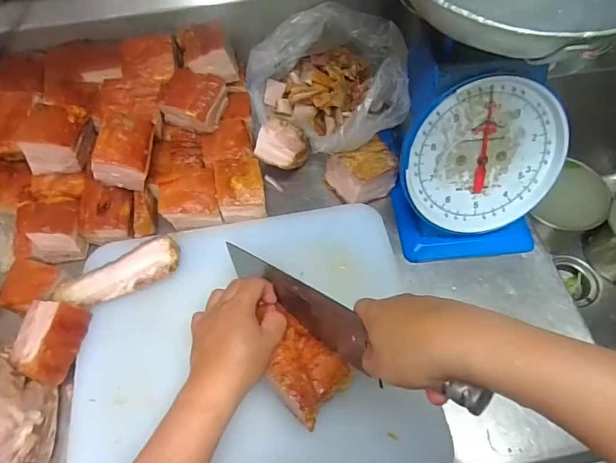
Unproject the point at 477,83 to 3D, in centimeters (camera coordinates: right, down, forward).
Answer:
(19.0, -16.5, 47.4)

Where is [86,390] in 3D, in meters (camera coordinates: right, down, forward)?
(-0.243, 0.175, 0.468)

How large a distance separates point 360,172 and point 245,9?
346mm

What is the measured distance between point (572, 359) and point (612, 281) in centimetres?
84.6

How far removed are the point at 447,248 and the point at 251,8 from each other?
491mm

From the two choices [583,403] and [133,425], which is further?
[133,425]

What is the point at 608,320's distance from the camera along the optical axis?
87.0 cm

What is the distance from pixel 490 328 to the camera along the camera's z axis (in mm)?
262

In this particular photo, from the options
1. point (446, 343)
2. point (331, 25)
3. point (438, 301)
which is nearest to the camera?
point (446, 343)

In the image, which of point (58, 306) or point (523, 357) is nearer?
point (523, 357)

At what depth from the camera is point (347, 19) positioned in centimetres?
67.0

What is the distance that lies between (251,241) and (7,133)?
1.187ft

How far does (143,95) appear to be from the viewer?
1.972 ft

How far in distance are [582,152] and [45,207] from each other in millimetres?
1166

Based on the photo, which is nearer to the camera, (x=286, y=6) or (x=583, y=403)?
(x=583, y=403)

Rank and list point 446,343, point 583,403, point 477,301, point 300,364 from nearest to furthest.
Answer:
point 583,403 < point 446,343 < point 300,364 < point 477,301

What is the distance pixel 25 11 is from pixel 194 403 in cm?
65.1

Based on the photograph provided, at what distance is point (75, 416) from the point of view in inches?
18.03

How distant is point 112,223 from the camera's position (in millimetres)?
553

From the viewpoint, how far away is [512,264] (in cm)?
56.5

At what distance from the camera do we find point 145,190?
1.953 feet

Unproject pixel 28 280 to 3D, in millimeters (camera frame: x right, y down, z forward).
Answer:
(-336, 59, 516)

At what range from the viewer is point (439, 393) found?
315mm
